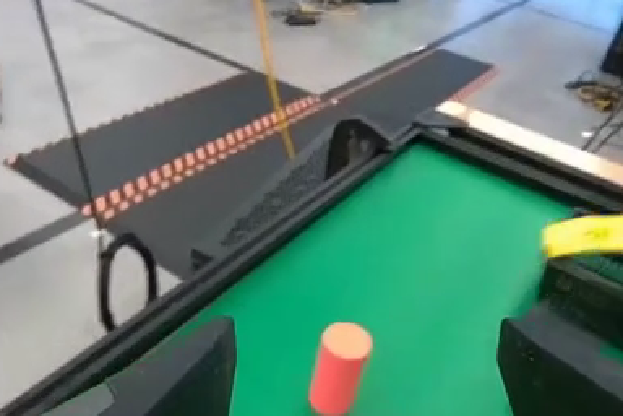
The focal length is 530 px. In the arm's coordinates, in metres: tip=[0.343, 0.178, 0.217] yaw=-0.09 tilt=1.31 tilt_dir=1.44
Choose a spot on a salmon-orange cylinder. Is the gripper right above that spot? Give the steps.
Salmon-orange cylinder: pixel (339, 369)
Spot straight below the gripper: below the picture
Gap right in the picture ≈ 0.023 m
Gap up in the picture ≈ 0.142 m
Picture right, in the arm's axes = (cos(yaw), sin(yaw)) = (cos(-0.09), sin(-0.09)) = (0.996, -0.090)
Picture up, in the arm's axes = (-sin(yaw), cos(yaw)) = (0.090, 0.996)
Move = gap right × picture right + gap up × picture up = 0.023 × (0.996, -0.090) + 0.142 × (0.090, 0.996) = (0.036, 0.139) m
Target = tip + move = (0.343, 0.178) + (0.036, 0.139) = (0.379, 0.317) m
Distance to move = √(0.036² + 0.139²) = 0.144 m
Lined up (within 0.02 m)? 0.144 ≥ 0.02, so no
